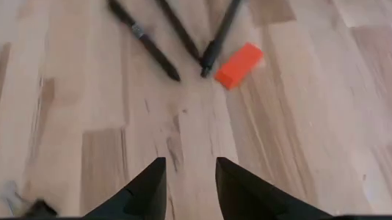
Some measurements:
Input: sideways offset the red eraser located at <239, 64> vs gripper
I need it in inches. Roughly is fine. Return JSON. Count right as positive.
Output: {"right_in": 2}
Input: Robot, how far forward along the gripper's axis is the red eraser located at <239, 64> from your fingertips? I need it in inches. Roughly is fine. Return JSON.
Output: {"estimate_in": 5}
